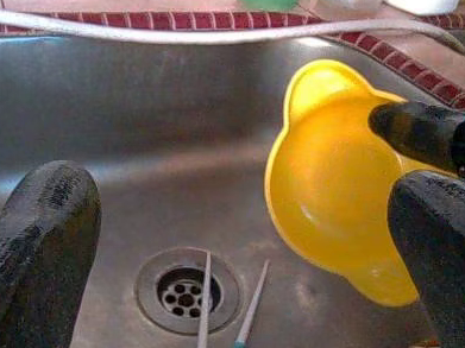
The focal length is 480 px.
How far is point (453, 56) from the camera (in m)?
0.446
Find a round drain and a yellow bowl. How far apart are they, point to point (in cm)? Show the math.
Round drain: at (171, 279), depth ≈ 41.0 cm
Yellow bowl: at (332, 172), depth ≈ 29.0 cm
Difference across the image ≈ 14.1 cm
Depth difference = 41.0 - 29.0 = 12.0 cm
Straight-line distance = √(difference across the image² + depth difference²) = √(14.1² + 12.0²) = 18.5 cm
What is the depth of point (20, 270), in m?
0.065
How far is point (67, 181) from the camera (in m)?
0.092
